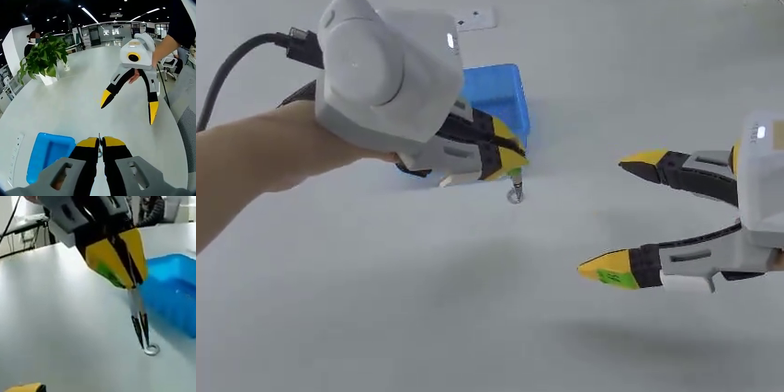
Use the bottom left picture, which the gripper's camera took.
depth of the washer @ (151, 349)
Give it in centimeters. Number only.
21.4
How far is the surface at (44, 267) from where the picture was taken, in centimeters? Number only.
55.4
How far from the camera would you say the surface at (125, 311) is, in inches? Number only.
11.7
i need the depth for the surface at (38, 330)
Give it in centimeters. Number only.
28.6
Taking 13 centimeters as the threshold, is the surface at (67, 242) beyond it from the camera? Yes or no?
Yes.
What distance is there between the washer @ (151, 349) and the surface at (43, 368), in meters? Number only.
0.131
